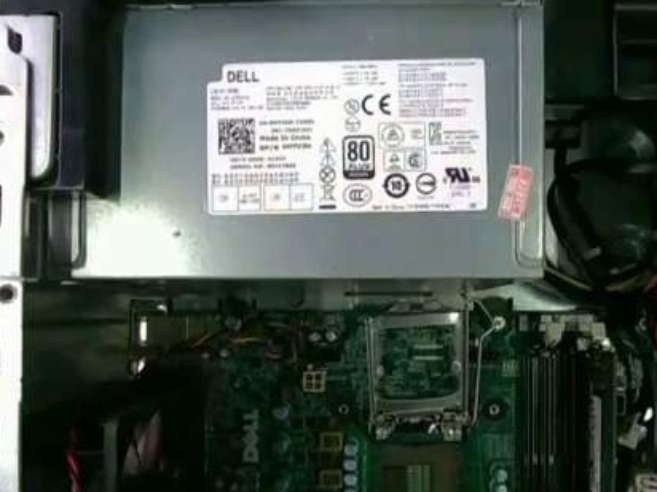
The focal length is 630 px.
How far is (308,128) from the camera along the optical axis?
0.180 m

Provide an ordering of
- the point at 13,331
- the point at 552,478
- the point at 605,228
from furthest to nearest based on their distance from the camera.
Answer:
the point at 605,228, the point at 552,478, the point at 13,331

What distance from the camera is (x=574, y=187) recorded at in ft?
1.054

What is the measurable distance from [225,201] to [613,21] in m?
0.120

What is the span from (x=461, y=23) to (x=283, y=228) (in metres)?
0.076

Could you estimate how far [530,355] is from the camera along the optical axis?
30.2cm

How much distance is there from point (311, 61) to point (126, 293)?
5.68 inches

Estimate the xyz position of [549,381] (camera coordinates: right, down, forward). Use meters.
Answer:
(0.109, 0.066, 0.299)

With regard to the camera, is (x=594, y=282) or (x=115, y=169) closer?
(x=115, y=169)

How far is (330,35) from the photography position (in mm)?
182

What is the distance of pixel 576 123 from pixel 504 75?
0.167 m

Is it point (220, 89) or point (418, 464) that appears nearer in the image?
point (220, 89)

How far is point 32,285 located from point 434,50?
127 millimetres

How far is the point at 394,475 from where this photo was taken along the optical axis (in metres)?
0.302

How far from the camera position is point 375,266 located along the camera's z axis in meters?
0.175

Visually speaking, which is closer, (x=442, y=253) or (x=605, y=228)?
(x=442, y=253)

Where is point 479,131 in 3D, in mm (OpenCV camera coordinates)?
(42, -32, 176)

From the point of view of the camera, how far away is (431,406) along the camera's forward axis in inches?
11.84

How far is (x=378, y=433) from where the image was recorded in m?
0.304

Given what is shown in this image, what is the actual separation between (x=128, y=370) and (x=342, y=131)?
15.8cm

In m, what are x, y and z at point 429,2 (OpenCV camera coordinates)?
(0.028, -0.068, 0.180)

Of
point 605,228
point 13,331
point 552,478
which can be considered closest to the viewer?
point 13,331

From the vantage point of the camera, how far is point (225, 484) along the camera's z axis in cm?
31.0
